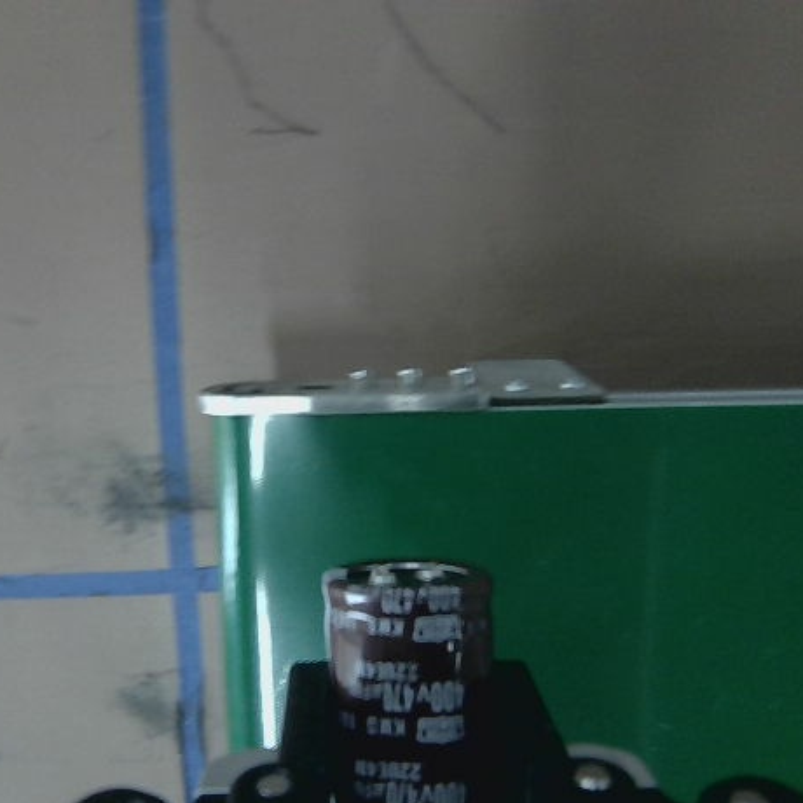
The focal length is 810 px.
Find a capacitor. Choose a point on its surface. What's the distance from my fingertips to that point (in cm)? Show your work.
Where the fingertips would meet: at (405, 711), depth ≈ 16.0 cm
Capacitor: at (411, 638), depth ≈ 11.6 cm
Ahead = object depth − fingertip depth = 11.6 − 16.0 = -4.4 cm
Right of the fingertips ≈ -0.3 cm
Down from the fingertips ≈ -2.7 cm
Straight-line distance = √(ahead² + right² + down²) = √((-4.4)² + (-0.3)² + (-2.7)²) = 5.2 cm
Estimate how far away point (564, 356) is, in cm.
29.9
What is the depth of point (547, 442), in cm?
23.5
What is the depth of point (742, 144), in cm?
28.1
